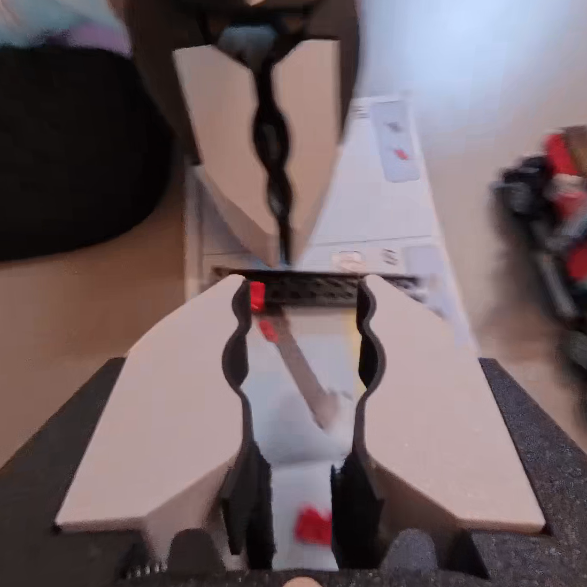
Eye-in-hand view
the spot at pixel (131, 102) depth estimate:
23.2 centimeters
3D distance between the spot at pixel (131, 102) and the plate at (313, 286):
13.8 centimeters
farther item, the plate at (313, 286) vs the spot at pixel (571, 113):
the spot at pixel (571, 113)
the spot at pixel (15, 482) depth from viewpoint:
6.8 centimeters
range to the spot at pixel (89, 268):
21.0 centimeters
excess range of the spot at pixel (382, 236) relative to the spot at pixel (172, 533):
15.1 centimeters
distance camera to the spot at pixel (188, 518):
6.6 centimeters
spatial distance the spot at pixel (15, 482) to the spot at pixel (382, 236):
18.0 centimeters
